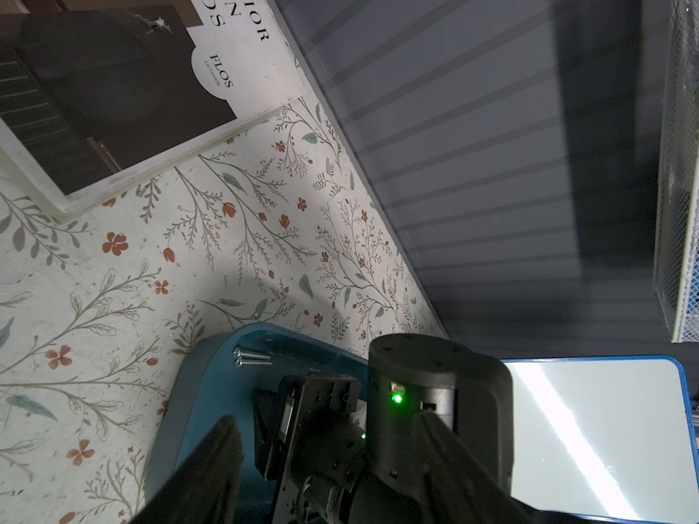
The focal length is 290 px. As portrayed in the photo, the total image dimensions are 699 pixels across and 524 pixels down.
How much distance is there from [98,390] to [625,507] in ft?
2.071

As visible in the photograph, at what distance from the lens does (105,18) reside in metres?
0.180

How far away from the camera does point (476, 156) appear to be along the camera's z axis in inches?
17.80

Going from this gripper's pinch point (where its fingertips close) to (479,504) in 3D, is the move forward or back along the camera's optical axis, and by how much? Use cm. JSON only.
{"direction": "back", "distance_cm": 3.4}

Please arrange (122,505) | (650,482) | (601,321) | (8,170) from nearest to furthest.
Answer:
(8,170), (122,505), (650,482), (601,321)

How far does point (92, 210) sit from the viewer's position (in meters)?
0.195

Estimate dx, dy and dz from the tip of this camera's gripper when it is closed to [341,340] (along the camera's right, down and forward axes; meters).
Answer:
(-0.004, 0.053, 0.317)

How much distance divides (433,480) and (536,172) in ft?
1.538

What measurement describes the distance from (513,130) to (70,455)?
1.782 ft

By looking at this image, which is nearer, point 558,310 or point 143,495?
point 143,495

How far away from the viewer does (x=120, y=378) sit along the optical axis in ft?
0.654

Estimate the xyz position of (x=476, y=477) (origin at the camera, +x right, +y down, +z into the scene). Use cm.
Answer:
(2.7, 4.4, 6.6)

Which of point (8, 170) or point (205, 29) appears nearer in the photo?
point (8, 170)

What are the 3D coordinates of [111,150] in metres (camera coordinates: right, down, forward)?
(-0.153, -0.067, 0.175)

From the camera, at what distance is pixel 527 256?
541 mm

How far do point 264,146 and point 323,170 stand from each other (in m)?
0.104

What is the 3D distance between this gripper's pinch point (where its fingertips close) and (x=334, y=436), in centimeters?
10.8

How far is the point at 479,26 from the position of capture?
1.151 ft

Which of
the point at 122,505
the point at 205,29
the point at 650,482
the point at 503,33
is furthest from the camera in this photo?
the point at 650,482

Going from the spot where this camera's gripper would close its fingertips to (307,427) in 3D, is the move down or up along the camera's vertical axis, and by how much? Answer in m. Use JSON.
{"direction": "down", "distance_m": 0.056}

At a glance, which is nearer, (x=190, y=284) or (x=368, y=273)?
(x=190, y=284)

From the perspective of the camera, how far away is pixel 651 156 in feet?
1.267

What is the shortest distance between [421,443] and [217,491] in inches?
2.06

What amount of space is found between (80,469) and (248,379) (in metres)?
0.126

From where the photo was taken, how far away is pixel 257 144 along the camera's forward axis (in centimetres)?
32.3

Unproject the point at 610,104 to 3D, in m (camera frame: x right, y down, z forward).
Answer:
(0.295, -0.169, 0.365)

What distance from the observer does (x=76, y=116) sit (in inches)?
6.37
